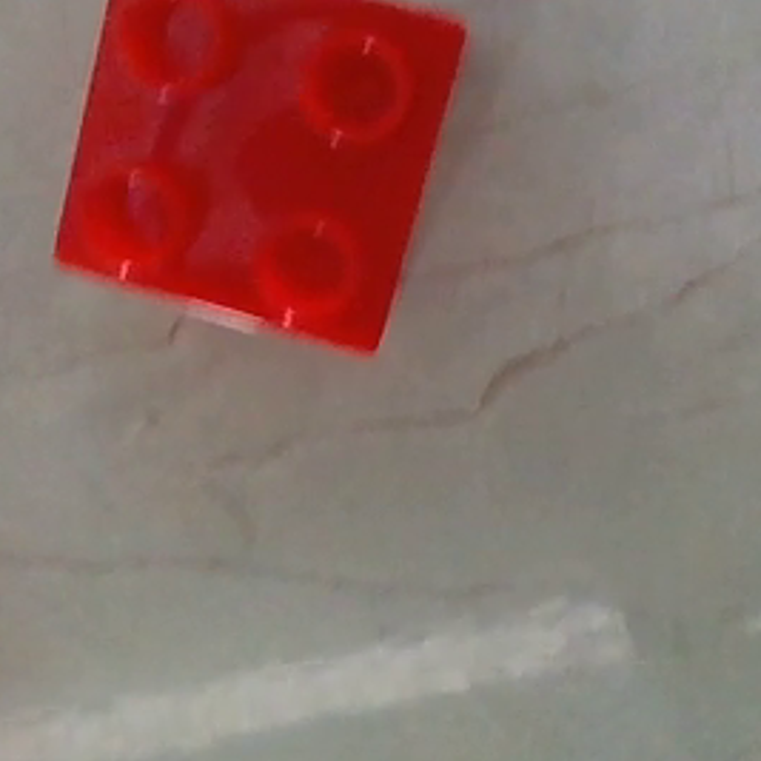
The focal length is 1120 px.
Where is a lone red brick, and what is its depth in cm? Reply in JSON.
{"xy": [263, 141], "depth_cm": 9.8}
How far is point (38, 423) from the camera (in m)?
0.127
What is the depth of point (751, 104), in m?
0.113
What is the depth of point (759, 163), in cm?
11.4
